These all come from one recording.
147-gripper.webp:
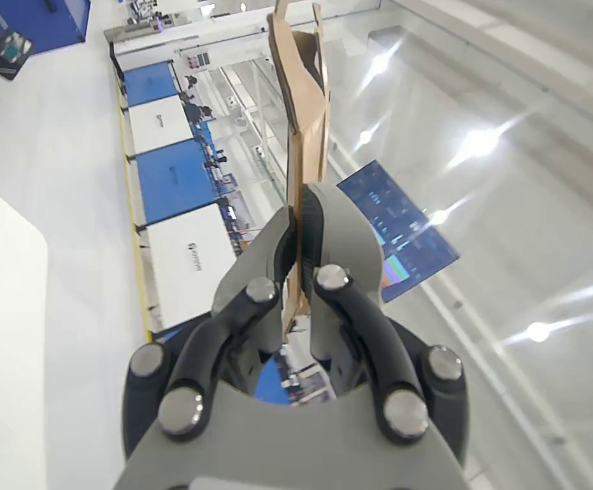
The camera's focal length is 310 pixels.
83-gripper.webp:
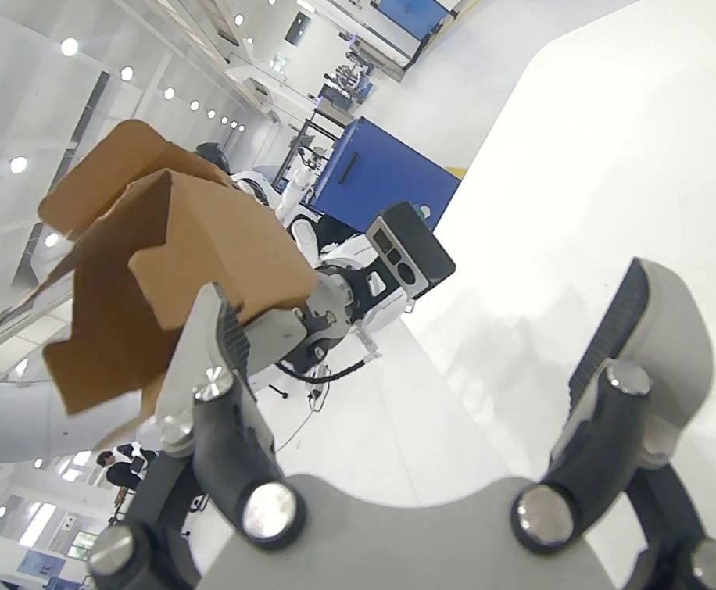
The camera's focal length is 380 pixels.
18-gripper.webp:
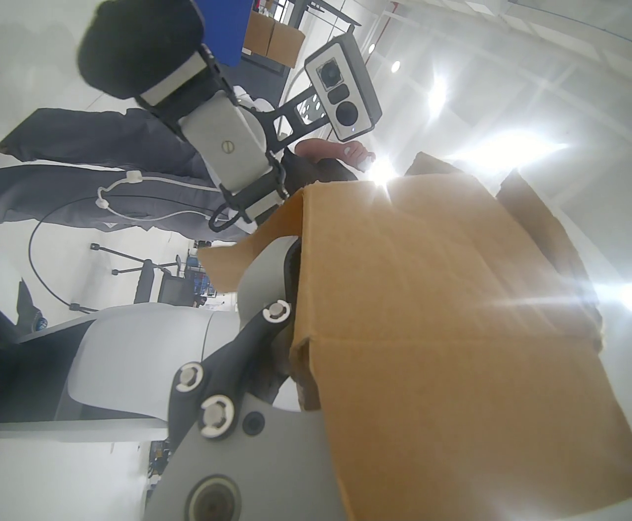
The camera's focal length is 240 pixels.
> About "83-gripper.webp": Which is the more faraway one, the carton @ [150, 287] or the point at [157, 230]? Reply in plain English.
Between the carton @ [150, 287] and the point at [157, 230], the more distant from the lens is the point at [157, 230].
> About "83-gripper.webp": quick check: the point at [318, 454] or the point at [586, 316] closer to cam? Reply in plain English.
Of the point at [318, 454] and the point at [586, 316], the camera is closer to the point at [586, 316].
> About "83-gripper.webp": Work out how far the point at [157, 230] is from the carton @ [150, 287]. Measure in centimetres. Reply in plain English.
The point at [157, 230] and the carton @ [150, 287] are 5 cm apart.
